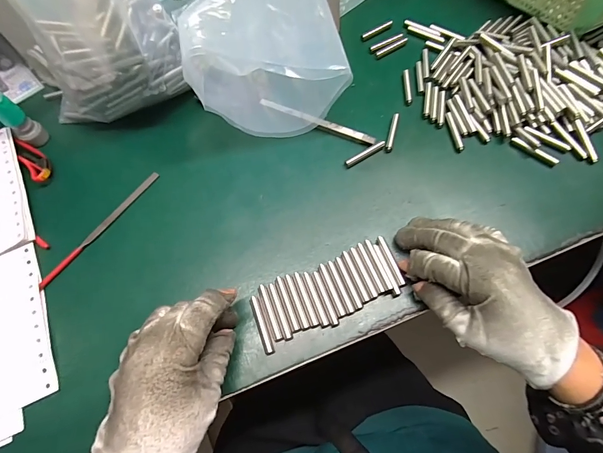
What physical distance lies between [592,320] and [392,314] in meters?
0.583

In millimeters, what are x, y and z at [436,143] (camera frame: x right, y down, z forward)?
(145, -89, 354)

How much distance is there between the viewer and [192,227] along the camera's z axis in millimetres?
327

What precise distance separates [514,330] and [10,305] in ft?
1.316

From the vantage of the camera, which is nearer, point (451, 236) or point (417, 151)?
point (451, 236)

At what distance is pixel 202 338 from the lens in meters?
0.221

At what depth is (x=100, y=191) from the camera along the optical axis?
0.355 meters

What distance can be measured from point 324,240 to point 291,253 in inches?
1.33

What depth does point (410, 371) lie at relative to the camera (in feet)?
1.615

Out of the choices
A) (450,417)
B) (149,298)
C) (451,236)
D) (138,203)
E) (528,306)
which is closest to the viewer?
(528,306)

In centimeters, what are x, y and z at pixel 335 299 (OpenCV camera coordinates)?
(2.9, 6.2, 28.3)

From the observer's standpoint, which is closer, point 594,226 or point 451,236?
point 451,236

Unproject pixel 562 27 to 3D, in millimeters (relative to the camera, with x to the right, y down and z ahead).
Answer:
(318, -242, 398)

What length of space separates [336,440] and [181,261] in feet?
0.866

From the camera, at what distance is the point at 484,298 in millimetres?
232

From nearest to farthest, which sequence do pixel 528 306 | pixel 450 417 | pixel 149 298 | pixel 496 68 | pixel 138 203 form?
1. pixel 528 306
2. pixel 149 298
3. pixel 138 203
4. pixel 496 68
5. pixel 450 417

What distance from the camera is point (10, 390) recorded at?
26.4 cm

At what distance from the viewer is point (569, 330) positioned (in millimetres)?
228

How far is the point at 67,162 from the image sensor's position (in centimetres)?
36.9

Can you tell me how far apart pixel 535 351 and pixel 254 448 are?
359mm

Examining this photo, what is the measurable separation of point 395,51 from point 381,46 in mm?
21

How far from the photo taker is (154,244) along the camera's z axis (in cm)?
32.1

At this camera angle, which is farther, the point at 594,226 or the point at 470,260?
the point at 594,226
